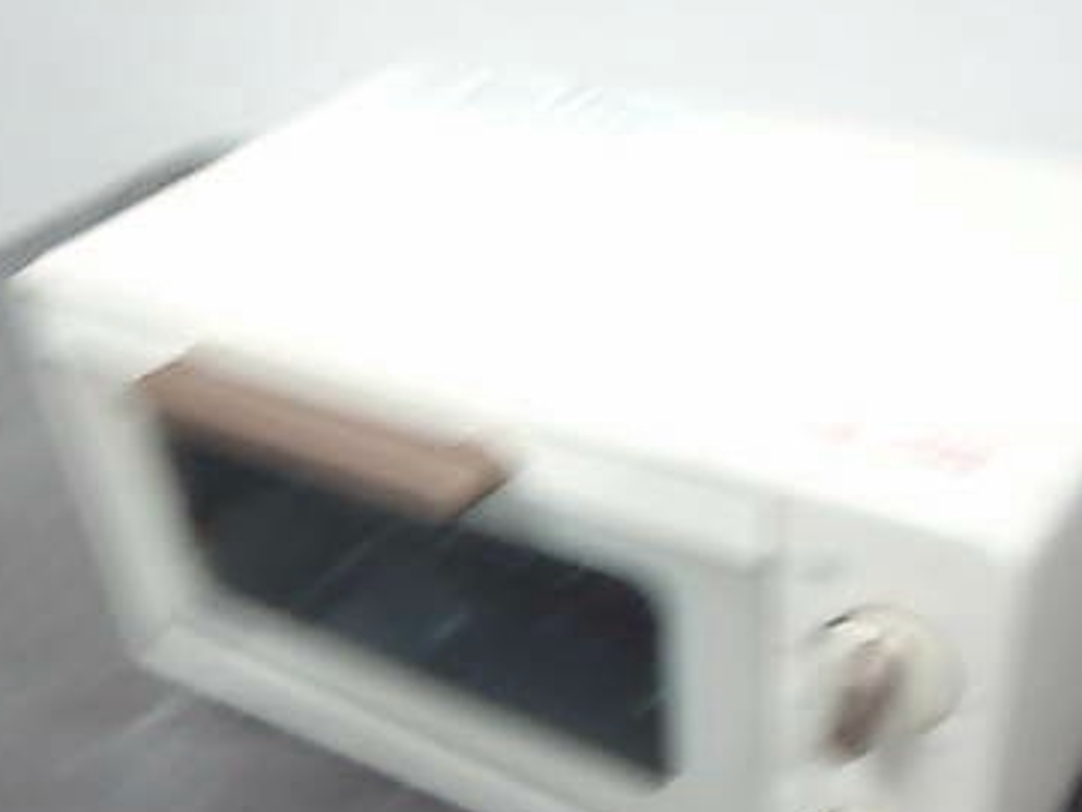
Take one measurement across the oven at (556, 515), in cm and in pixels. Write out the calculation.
Real size ≈ 28.0 cm
Edges: (433, 792), (736, 114)
Size in the image = sqrt((736 - 433)^2 + (792 - 114)^2) = 743 px
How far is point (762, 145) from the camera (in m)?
0.491
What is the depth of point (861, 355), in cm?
37.3
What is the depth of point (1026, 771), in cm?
37.5
